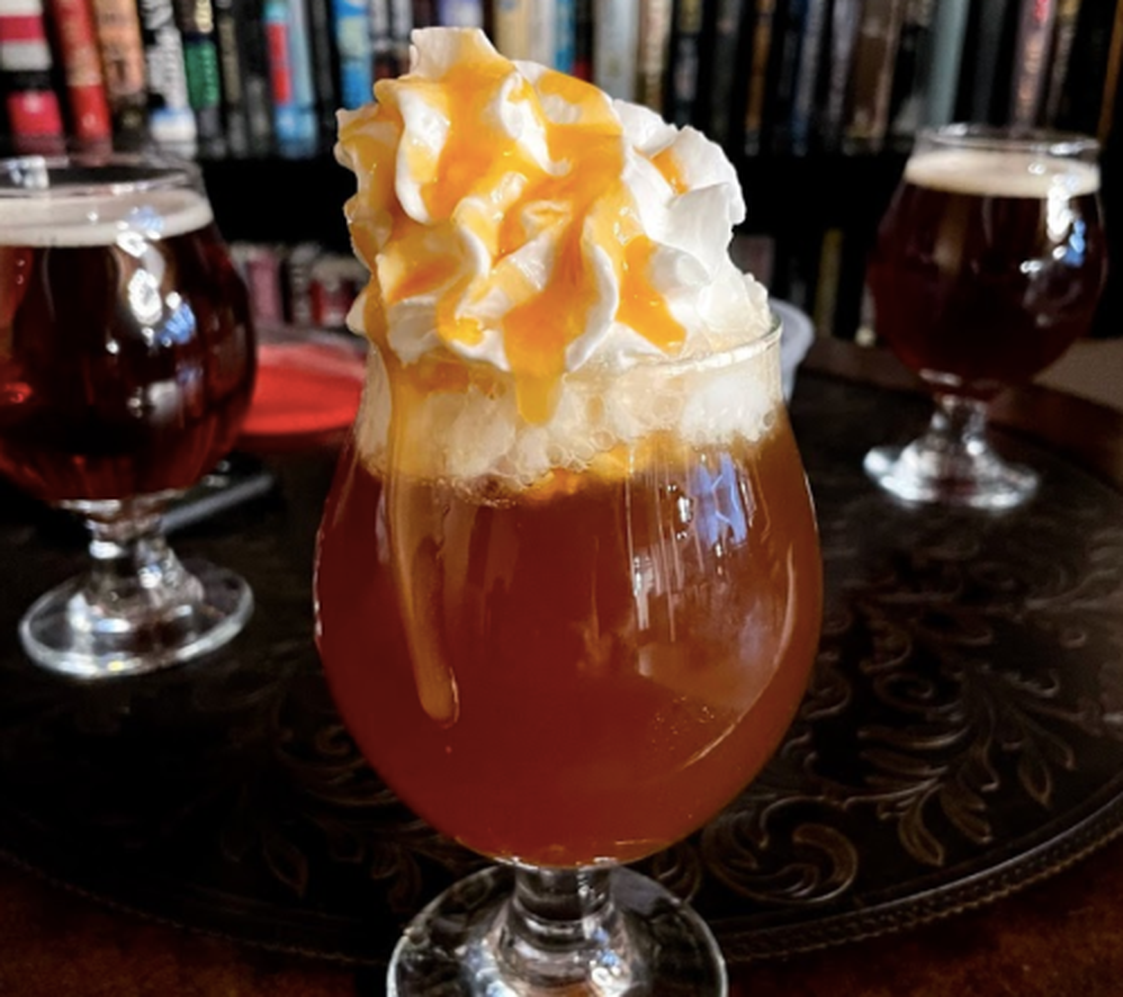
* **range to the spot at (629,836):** 13.5 in
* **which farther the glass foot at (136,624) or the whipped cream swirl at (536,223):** The glass foot
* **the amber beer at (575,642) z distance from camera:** 12.6 in
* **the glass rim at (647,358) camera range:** 12.2 in
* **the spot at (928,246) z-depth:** 22.7 in
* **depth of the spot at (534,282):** 12.3 in
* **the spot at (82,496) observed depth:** 19.1 in
